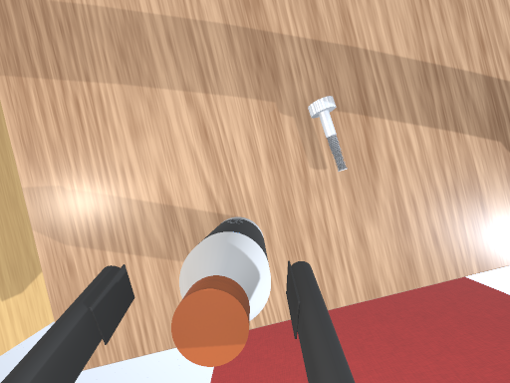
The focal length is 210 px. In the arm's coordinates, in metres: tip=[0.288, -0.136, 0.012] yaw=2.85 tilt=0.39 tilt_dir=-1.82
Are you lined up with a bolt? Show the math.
Bolt: at (323, 112)
Going straight down, the gripper lands at: (222, 254)
Gap right in the picture ~ 0.087 m
Gap up in the picture ~ 0.114 m
Picture right, in the arm's axes = (cos(yaw), sin(yaw)) = (cos(2.85), sin(2.85)) = (-0.958, 0.287)
Picture up, in the arm's axes = (-sin(yaw), cos(yaw)) = (-0.287, -0.958)
Move = gap right * picture right + gap up * picture up = 0.087 * (-0.958, 0.287) + 0.114 * (-0.287, -0.958) = (-0.116, -0.084) m
Target = tip + move = (0.288, -0.136) + (-0.116, -0.084) = (0.172, -0.220) m
Distance to move = sqrt((-0.116)**2 + (-0.084)**2) = 0.143 m
Lined up (within 0.02 m)? 0.143 >= 0.02, so no
